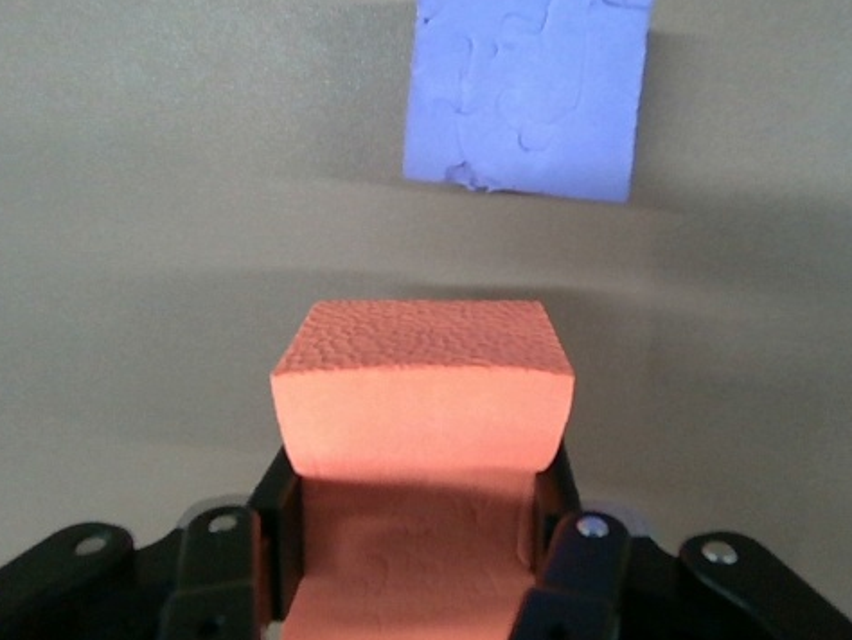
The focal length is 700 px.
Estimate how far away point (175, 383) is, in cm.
26.5
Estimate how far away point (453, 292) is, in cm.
25.4
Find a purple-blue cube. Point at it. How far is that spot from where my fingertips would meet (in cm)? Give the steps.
Where the fingertips would meet: pixel (425, 492), depth: about 16.4 cm
Purple-blue cube: pixel (529, 54), depth: about 18.3 cm
Forward = object depth - fingertip depth = 18.3 - 16.4 = 1.9 cm
Right of the fingertips: about 2.6 cm
Down from the fingertips: about -10.8 cm
Distance = sqrt(forward^2 + right^2 + down^2) = sqrt(1.9^2 + 2.6^2 + (-10.8)^2) = 11.3 cm
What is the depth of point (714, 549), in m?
0.108
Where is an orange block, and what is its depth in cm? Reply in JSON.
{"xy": [421, 410], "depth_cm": 14.0}
